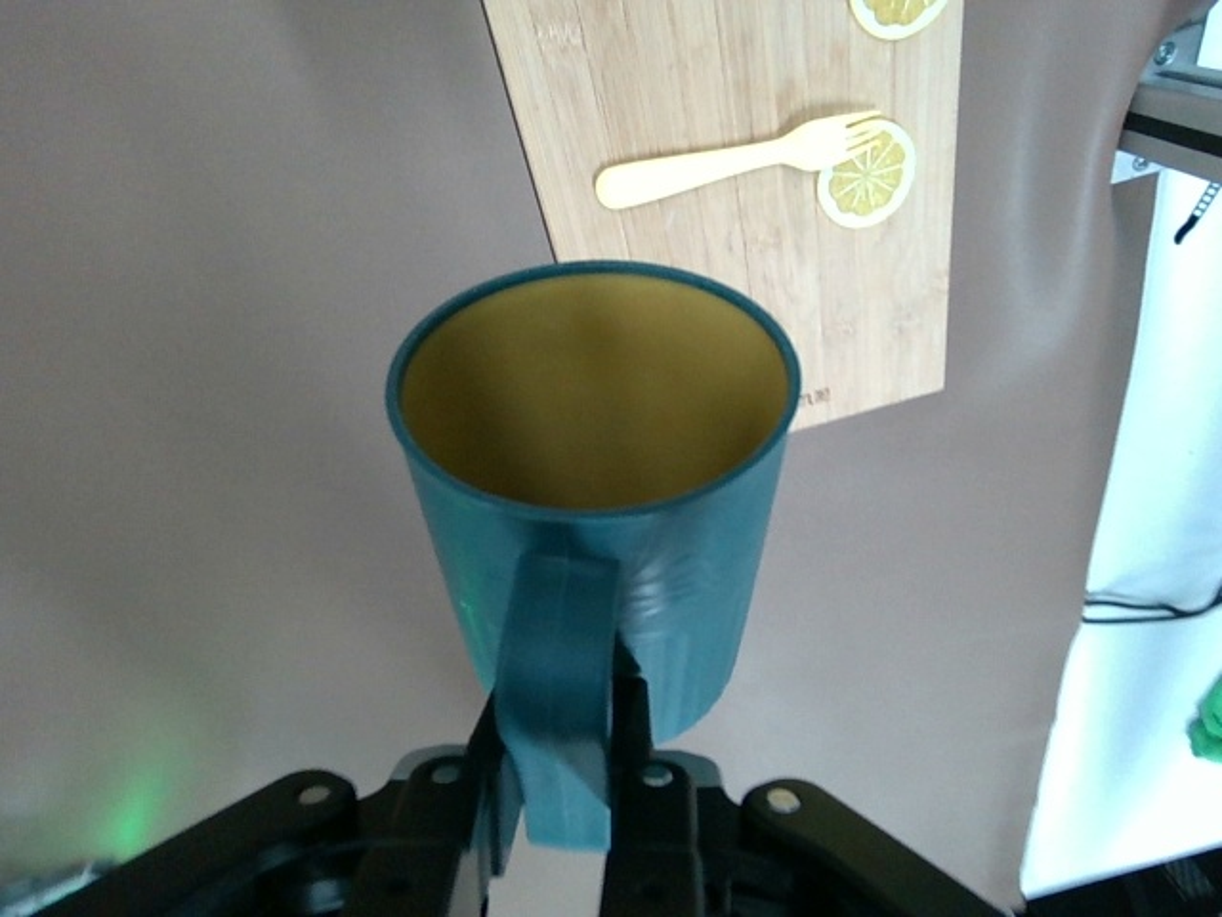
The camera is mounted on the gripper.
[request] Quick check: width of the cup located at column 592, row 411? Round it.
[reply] 7 centimeters.
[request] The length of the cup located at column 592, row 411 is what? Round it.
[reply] 12 centimeters.
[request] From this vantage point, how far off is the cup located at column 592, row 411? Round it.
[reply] 21 centimeters.
